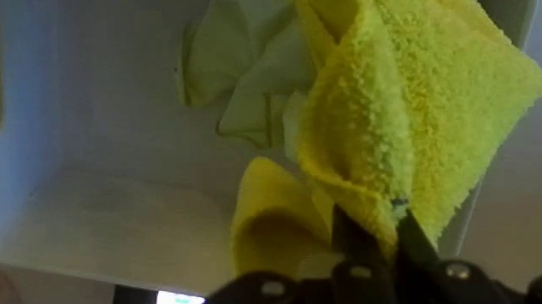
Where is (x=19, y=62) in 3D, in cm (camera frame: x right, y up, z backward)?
(-20.8, 7.4, -51.5)

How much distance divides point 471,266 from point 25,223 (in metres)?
0.50

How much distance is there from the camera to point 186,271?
21.03 inches

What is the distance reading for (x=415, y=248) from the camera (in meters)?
0.14

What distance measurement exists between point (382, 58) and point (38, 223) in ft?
1.58

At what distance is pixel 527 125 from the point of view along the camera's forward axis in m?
0.59

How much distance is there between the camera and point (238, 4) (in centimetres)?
53.9

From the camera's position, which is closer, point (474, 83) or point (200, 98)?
point (474, 83)

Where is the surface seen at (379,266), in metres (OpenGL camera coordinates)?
(0.023, -0.024, -0.132)

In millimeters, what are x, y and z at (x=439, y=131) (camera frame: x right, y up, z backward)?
(41, 5, -152)

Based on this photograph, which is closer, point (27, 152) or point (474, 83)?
point (474, 83)

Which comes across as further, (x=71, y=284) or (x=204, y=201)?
(x=71, y=284)

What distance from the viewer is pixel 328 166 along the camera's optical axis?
147 millimetres

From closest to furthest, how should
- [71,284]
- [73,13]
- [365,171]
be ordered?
1. [365,171]
2. [73,13]
3. [71,284]

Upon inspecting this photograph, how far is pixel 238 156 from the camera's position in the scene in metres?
0.62

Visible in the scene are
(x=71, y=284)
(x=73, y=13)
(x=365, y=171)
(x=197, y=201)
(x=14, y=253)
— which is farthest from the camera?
(x=71, y=284)

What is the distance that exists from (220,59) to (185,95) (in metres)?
0.05

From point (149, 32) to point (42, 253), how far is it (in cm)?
21.8

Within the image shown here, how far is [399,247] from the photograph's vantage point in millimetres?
150

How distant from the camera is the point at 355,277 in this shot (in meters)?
0.13

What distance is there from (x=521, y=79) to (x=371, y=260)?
2.49 inches

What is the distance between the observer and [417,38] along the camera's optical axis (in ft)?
0.49

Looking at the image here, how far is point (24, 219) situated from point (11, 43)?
0.519 feet
